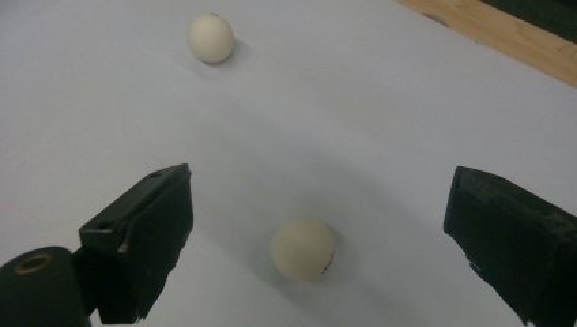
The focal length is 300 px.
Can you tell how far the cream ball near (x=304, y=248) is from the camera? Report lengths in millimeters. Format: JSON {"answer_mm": 173}
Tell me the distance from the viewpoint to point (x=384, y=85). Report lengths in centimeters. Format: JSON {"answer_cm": 27.4}
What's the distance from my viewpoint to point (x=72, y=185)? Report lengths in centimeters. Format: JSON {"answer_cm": 21.5}
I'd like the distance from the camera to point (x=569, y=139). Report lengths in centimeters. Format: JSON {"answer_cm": 26.1}
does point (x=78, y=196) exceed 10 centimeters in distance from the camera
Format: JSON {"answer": true}
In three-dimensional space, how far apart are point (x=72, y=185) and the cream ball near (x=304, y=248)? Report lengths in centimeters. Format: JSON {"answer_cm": 17.6}
